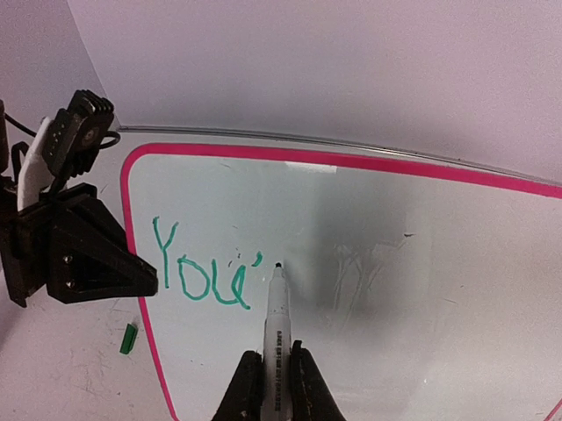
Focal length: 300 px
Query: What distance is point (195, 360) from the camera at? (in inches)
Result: Relative to the camera, point (195, 360) sits at a depth of 8.1in.
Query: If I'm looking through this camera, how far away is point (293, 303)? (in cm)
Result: The range from the camera to point (293, 303) is 16.9cm.
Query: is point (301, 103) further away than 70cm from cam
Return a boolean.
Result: False
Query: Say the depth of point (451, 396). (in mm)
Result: From the lens, point (451, 396) is about 163mm away.
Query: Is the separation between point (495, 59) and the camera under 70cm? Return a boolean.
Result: True
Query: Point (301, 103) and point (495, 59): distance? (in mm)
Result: The distance separating point (301, 103) and point (495, 59) is roughly 366mm.
